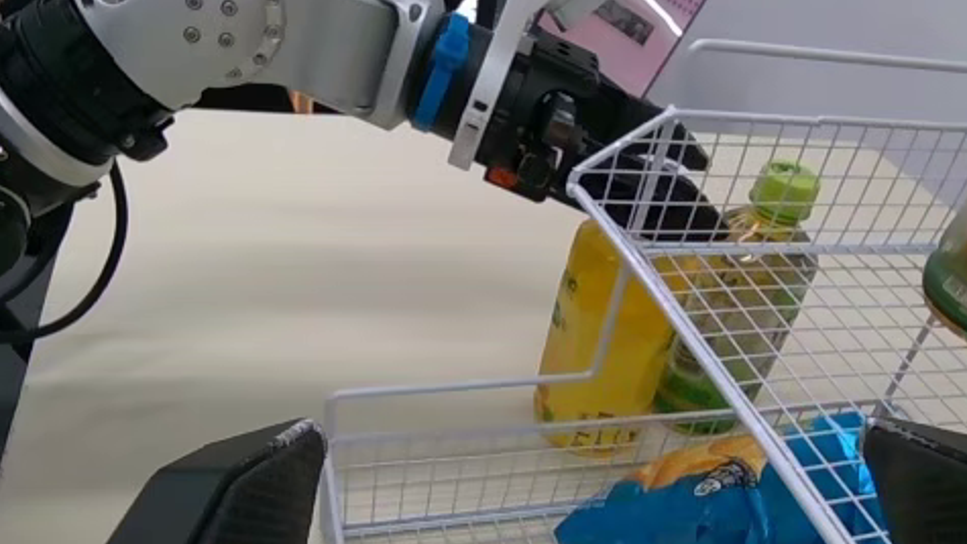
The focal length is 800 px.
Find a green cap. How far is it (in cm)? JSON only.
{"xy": [784, 192], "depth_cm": 35.8}
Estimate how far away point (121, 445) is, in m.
0.36
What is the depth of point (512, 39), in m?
0.30
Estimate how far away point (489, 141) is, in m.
0.32
